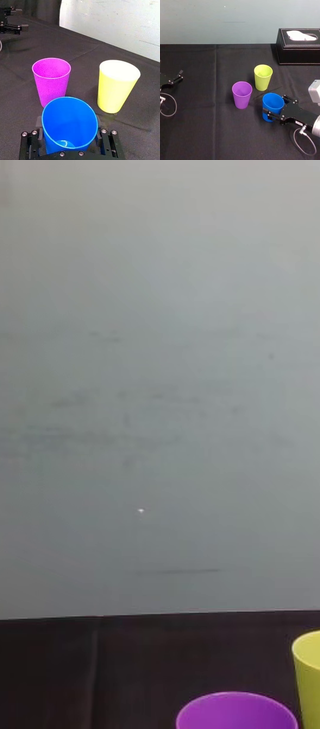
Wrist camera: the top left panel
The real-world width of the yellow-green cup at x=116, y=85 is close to 5.6 centimetres.
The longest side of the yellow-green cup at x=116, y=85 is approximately 9.4 centimetres.
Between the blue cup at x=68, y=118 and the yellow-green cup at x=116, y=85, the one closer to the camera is the blue cup.
